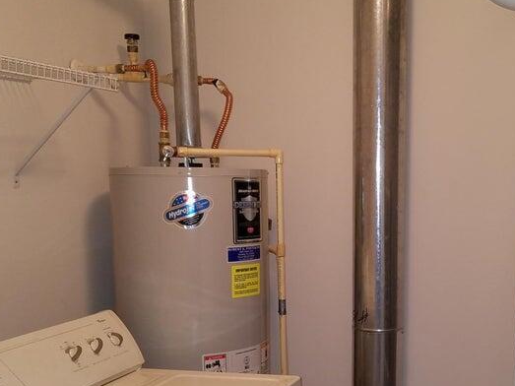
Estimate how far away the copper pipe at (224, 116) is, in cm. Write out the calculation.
Edges: (203, 76), (217, 148)
Real size ≈ 24.8 cm
Size in pixels = √((217 − 203)² + (148 − 76)²) = 73 px
Focal length ≈ 760 px
Depth = focal length × real size ÷ size in pixels = 760 × 24.8 ÷ 73 = 258.2 cm
